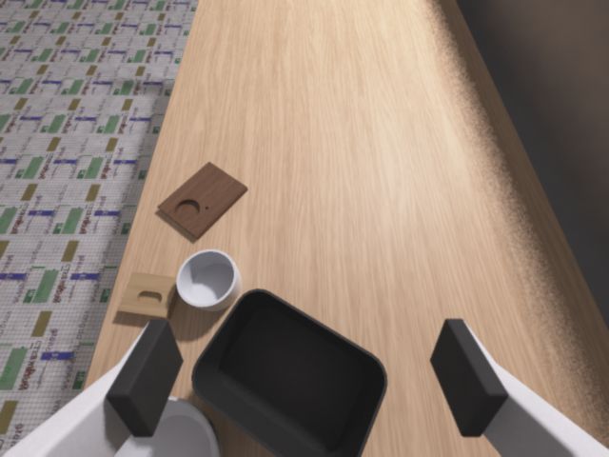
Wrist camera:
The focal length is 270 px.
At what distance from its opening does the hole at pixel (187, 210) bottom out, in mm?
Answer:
About 9 mm
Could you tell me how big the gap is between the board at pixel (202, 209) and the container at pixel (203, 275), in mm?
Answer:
About 46 mm
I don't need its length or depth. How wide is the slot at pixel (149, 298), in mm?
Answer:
About 19 mm
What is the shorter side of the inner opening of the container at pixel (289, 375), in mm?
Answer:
About 117 mm
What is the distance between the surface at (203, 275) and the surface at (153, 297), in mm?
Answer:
About 73 mm
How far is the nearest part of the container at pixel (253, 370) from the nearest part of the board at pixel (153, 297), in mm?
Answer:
About 96 mm
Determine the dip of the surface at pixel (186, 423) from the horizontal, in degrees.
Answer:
About 0°
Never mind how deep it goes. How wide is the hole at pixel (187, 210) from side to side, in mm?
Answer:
About 43 mm
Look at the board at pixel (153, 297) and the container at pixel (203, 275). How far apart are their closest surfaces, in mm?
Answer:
About 11 mm
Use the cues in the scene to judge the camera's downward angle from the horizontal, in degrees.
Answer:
About 64°
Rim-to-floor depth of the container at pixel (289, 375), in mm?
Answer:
About 99 mm
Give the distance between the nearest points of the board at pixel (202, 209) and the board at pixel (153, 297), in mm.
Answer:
About 70 mm
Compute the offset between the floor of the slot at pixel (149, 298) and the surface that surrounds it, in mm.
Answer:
About 8 mm
